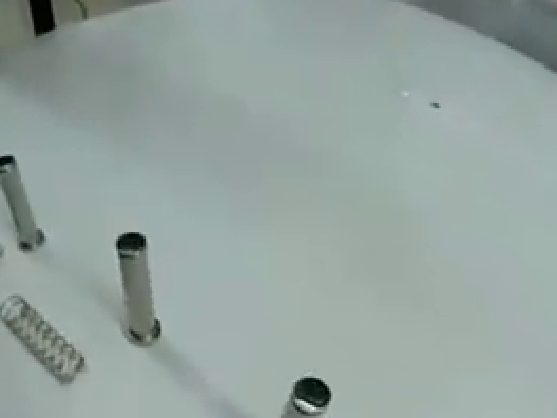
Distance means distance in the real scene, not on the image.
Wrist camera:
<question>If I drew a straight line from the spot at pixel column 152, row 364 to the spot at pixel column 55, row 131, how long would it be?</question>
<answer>About 9.3 inches apart.</answer>
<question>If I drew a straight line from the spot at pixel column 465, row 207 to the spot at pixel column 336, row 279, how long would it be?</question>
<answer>About 5.6 inches apart.</answer>
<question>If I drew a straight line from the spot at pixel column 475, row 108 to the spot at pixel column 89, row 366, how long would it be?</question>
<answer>About 19.5 inches apart.</answer>
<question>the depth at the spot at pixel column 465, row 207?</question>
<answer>12.5 inches.</answer>
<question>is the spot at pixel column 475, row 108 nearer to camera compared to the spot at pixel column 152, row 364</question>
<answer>Nope</answer>
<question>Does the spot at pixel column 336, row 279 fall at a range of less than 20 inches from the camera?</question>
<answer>Yep</answer>
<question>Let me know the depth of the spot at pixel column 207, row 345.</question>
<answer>It's about 7.6 inches away.</answer>
